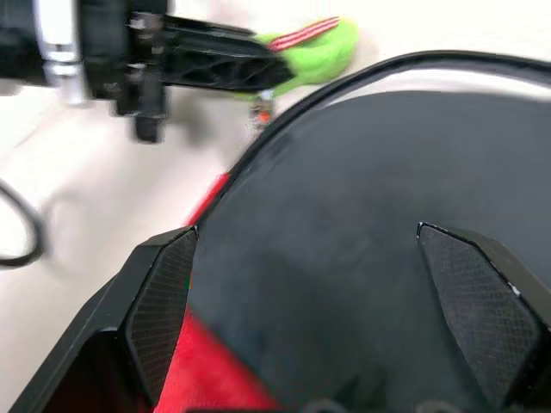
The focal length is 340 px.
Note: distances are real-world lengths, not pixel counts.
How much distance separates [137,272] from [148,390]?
0.075ft

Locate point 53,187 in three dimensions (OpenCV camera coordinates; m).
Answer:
(-0.141, -0.013, 0.218)

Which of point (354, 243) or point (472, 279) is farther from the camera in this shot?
point (354, 243)

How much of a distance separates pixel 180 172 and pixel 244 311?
0.343 feet

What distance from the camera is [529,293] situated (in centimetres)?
6.4

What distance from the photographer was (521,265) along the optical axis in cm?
7.1

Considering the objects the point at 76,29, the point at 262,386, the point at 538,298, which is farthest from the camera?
the point at 76,29

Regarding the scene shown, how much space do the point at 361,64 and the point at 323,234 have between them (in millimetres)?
128

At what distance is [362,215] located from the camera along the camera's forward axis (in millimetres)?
126

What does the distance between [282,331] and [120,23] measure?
0.466ft

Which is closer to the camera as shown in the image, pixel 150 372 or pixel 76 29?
pixel 150 372

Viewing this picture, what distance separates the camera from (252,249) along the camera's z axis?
13.1cm

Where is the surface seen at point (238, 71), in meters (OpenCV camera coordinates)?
(-0.017, -0.070, 0.177)

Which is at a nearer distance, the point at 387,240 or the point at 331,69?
the point at 387,240

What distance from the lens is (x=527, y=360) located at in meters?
0.061

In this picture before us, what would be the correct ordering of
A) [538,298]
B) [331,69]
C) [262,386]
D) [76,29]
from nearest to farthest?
[538,298], [262,386], [76,29], [331,69]

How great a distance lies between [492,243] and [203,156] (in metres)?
0.153

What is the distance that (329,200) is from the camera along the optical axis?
13.5cm

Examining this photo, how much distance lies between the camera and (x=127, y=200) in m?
0.196

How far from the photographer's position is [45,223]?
20.4 cm

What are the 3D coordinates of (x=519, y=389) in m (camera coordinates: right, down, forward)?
(0.047, 0.034, 0.063)

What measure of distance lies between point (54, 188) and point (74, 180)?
0.047 feet

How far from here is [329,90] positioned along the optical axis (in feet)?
0.532
